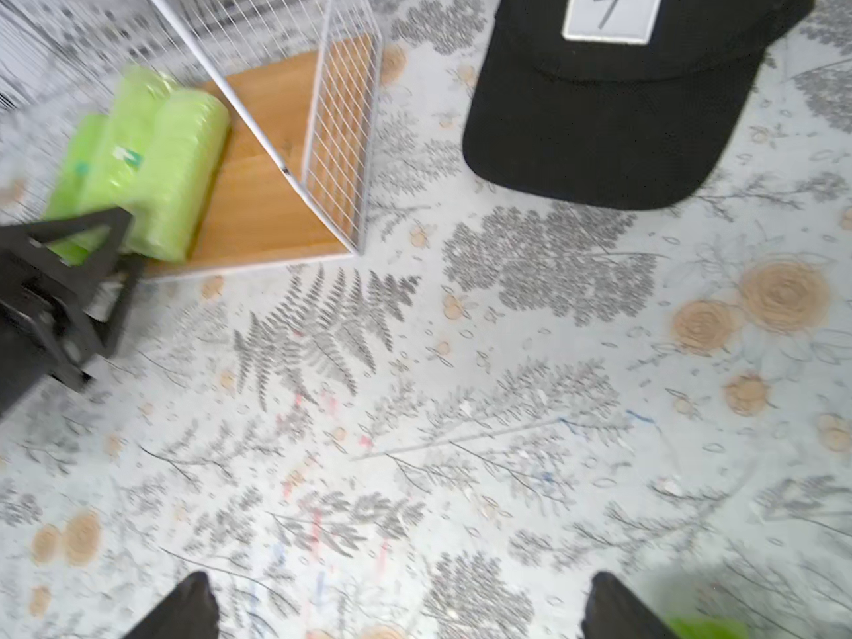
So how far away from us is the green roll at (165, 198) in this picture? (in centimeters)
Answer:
Looks like 36.1 cm.
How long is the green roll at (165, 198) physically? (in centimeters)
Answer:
I'd guess 14.0 cm.
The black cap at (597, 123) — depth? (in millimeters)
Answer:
The black cap at (597, 123) sits about 273 mm away.
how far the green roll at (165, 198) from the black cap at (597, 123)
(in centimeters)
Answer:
Somewhere around 32.4 cm.
